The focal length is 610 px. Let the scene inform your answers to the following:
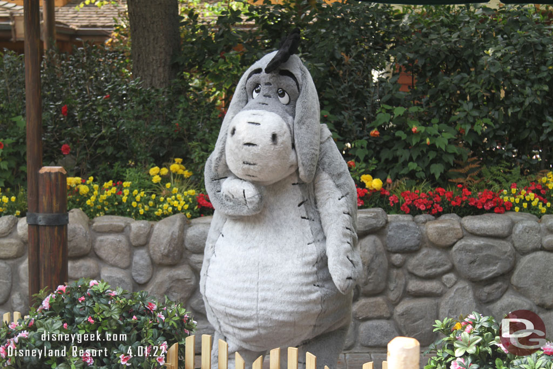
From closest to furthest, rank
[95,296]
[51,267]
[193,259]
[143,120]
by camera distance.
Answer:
1. [95,296]
2. [51,267]
3. [193,259]
4. [143,120]

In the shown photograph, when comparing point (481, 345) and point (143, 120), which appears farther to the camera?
point (143, 120)

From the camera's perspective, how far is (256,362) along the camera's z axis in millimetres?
2168

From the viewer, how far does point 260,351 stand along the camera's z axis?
282 centimetres

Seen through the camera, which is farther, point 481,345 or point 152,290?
point 152,290

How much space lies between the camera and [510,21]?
5266 millimetres

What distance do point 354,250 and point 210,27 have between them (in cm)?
371

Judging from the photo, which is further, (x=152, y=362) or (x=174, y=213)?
(x=174, y=213)

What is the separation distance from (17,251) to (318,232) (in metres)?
2.49

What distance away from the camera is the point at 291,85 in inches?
109

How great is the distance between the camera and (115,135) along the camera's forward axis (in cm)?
525

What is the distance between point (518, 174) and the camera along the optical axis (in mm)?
4883

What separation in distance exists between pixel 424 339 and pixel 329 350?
1.72 metres

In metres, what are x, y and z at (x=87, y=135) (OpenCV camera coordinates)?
(-1.63, -0.42, 5.25)

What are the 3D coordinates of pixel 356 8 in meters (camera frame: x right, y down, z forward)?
(0.71, -1.57, 5.42)

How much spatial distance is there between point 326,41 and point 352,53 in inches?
11.2

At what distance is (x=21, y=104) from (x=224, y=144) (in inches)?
127

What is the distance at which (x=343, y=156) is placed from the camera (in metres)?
5.17

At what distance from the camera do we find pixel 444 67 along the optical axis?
5430mm

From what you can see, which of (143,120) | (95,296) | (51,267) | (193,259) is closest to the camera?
(95,296)

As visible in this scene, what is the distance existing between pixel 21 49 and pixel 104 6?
2060mm

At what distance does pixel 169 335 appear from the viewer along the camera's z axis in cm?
248

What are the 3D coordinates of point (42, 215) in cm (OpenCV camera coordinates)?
(-129, 17, 334)
